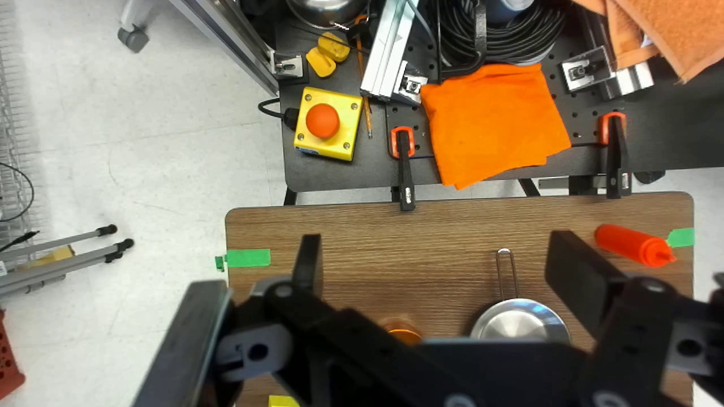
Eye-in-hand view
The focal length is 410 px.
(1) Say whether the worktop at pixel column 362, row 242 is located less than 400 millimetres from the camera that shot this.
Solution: no
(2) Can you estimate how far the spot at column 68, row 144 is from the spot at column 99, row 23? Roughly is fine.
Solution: 380 millimetres
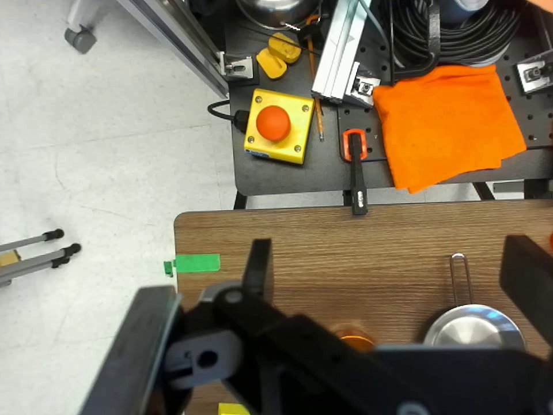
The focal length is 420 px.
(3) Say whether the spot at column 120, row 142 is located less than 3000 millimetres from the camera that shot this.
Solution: yes
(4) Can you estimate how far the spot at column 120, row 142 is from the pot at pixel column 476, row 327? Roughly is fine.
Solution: 1116 millimetres
